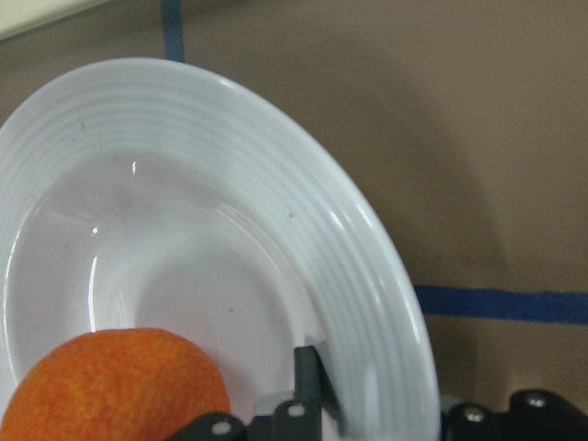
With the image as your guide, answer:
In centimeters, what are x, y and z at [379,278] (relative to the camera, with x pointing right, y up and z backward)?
(2.3, -1.5, -11.5)

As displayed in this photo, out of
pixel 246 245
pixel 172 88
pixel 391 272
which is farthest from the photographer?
pixel 246 245

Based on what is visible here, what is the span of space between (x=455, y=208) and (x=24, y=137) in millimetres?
162

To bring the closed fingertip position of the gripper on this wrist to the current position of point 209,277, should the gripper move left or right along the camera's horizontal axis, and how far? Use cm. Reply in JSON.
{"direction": "left", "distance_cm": 4.7}

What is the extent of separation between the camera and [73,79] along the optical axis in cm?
14.7

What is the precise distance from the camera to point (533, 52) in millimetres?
124

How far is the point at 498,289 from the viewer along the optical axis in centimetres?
13.6

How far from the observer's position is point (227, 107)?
5.02 inches

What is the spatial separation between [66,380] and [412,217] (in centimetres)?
12.2

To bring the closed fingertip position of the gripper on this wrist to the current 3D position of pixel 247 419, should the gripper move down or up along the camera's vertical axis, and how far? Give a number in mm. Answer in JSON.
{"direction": "down", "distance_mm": 22}

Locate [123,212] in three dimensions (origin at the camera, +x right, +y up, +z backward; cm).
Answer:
(-7.0, 0.4, -17.4)

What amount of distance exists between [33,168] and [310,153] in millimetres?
119

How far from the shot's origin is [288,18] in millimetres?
152

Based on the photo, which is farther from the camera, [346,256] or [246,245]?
[246,245]

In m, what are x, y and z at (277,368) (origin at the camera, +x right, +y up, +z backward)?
(-0.007, -0.056, -0.164)

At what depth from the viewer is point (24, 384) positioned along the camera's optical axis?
0.14 metres

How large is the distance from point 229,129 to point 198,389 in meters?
0.09

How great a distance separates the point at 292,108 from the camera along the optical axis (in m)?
0.16

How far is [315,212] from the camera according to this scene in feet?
0.40

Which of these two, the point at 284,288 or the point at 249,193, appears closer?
the point at 249,193

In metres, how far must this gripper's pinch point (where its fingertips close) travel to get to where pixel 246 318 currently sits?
0.04

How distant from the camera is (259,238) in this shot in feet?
0.49

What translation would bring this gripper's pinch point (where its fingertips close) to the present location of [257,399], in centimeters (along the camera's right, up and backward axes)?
(-2.7, -1.3, -1.1)

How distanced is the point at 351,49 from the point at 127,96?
77mm

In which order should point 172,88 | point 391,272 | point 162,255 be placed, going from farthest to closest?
point 162,255 → point 172,88 → point 391,272

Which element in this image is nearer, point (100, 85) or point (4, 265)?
point (100, 85)

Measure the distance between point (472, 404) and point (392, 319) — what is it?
0.03 m
